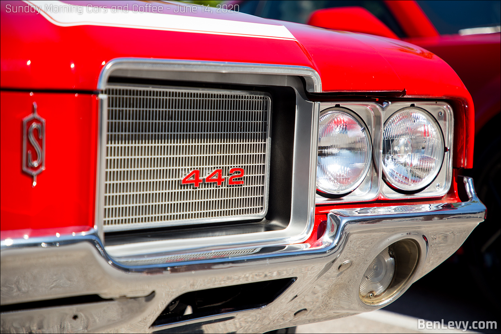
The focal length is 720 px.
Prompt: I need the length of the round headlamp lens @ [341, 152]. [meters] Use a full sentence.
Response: The estimated length of the round headlamp lens @ [341, 152] is 0.14 meters.

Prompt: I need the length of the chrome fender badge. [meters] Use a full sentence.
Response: The estimated length of the chrome fender badge is 0.11 meters.

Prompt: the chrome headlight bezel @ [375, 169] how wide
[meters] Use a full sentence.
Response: The real-world width of the chrome headlight bezel @ [375, 169] is close to 0.29 meters.

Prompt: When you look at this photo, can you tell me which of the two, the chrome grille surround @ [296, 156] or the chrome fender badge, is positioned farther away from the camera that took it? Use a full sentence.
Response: Checking the chrome grille surround @ [296, 156] against the chrome fender badge, the farther from the camera turns out to be the chrome grille surround.

